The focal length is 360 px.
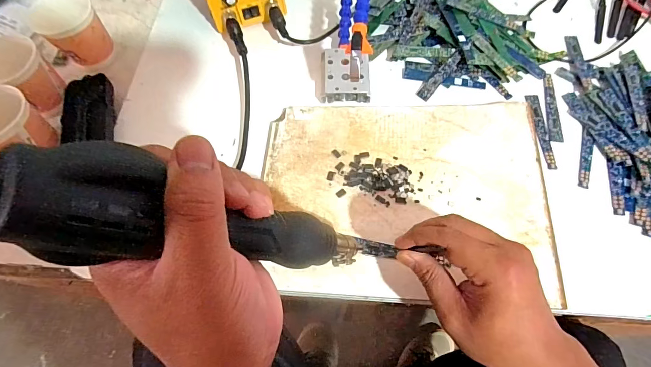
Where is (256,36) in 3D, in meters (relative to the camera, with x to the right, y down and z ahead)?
(-0.091, -0.192, 0.478)

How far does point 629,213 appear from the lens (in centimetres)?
36.0

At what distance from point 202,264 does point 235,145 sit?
0.284 m

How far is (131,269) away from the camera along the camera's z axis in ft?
0.532

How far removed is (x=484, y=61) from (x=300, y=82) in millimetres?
226

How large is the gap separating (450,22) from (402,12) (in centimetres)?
6.4

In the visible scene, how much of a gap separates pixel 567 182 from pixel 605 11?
0.277 m

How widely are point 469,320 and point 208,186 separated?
0.201 meters

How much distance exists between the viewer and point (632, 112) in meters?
0.394

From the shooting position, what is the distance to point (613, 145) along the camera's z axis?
1.270 ft

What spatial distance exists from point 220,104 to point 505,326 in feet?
1.227

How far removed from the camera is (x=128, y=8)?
52.7 centimetres

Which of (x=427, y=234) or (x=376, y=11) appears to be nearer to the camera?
(x=427, y=234)

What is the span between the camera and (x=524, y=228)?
0.349 meters

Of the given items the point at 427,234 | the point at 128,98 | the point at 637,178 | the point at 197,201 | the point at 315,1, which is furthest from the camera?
the point at 315,1

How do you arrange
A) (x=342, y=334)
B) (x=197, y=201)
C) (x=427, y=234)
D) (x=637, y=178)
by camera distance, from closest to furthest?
(x=197, y=201) < (x=427, y=234) < (x=637, y=178) < (x=342, y=334)

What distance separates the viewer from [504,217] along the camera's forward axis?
0.356m

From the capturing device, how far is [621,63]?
43.6 cm

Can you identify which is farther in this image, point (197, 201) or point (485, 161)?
point (485, 161)

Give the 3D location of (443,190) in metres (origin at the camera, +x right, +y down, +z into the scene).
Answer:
(0.124, 0.008, 0.371)

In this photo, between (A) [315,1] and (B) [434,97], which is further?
(A) [315,1]

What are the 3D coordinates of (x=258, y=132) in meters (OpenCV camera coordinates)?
(-0.077, -0.058, 0.416)

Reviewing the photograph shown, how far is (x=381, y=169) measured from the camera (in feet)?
1.249
